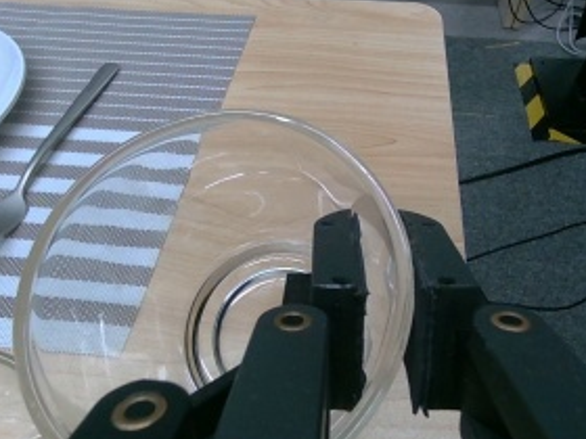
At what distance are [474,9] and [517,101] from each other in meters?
0.465

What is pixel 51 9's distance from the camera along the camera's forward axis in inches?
16.30

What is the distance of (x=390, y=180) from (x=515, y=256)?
761mm

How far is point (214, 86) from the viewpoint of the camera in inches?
13.17

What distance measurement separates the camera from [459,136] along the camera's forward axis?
1.116 m

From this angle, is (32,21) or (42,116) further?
(32,21)

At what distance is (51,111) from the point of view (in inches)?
12.92

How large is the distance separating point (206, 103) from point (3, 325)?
0.179 metres

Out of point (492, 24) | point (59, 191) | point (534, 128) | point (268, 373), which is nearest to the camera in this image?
point (268, 373)

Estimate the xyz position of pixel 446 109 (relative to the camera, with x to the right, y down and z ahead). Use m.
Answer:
(0.106, -0.076, 0.304)

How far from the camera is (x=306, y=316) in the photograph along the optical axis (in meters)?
0.072

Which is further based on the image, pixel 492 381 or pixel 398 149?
pixel 398 149

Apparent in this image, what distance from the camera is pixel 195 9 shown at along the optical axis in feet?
1.317

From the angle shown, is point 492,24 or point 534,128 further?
point 492,24

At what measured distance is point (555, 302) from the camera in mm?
839

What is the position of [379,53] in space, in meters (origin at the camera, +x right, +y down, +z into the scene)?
(0.068, -0.129, 0.348)

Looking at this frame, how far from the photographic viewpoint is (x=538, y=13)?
135.6cm

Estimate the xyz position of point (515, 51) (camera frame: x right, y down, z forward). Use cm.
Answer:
(67.2, -50.9, 130.9)

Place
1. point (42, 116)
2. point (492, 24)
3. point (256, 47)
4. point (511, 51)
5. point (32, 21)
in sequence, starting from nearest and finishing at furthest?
point (42, 116) < point (256, 47) < point (32, 21) < point (511, 51) < point (492, 24)

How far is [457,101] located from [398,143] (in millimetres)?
1020

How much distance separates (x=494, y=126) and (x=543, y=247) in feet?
1.221

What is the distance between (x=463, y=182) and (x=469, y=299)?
40.47 inches

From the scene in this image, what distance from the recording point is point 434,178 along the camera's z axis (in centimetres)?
26.8
